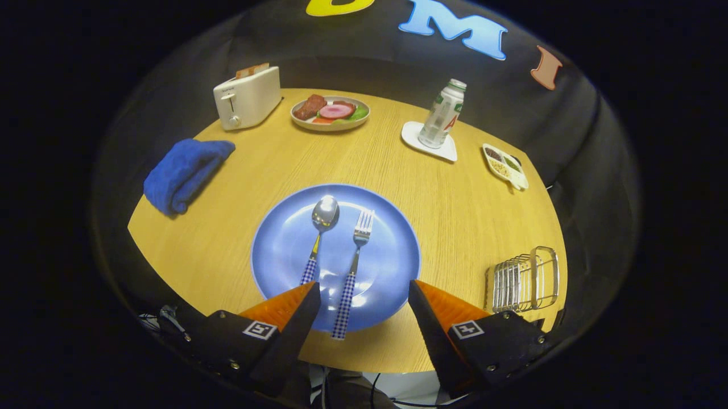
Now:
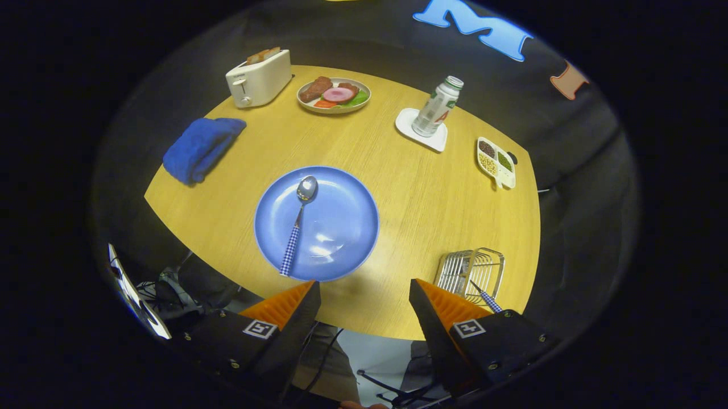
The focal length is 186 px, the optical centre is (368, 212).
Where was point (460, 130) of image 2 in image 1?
[464, 139]
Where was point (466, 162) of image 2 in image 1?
[480, 169]
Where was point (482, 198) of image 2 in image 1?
[505, 203]
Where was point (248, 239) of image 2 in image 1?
[247, 281]
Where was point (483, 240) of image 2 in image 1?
[519, 245]
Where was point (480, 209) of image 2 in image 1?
[507, 215]
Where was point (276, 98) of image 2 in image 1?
[267, 119]
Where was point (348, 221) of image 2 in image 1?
[379, 246]
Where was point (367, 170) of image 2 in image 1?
[384, 186]
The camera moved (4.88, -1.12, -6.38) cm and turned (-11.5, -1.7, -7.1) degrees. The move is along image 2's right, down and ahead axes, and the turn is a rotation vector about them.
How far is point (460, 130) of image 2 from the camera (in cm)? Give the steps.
In image 1: (464, 139)
Lens distortion: too large to triangulate
Estimated depth ≈ 46.1 cm
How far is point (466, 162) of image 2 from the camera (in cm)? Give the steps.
In image 1: (480, 169)
Lens distortion: too large to triangulate
Estimated depth ≈ 41.1 cm
